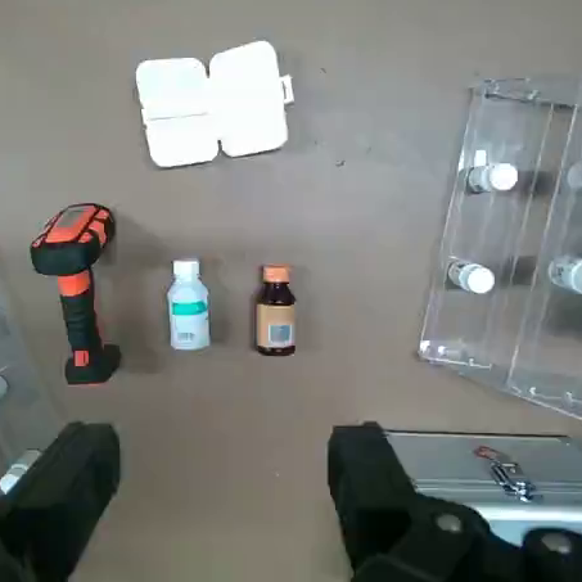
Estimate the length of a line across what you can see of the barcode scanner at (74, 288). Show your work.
True span ≈ 19.6 cm
Edge pixels: (71, 206), (78, 383)
Span in the image = √((78 - 71)² + (383 - 206)²) = 177 px
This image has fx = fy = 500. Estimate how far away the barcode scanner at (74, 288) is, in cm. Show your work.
Depth = focal length · true span / span in the image = 500 · 19.6 / 177 = 55.4 cm
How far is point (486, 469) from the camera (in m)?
0.524
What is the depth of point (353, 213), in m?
0.566
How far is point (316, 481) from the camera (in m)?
0.623
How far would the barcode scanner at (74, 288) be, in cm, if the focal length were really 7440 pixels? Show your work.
Depth = focal length · true span / span in the image = 7440 · 19.6 / 177 = 823.9 cm
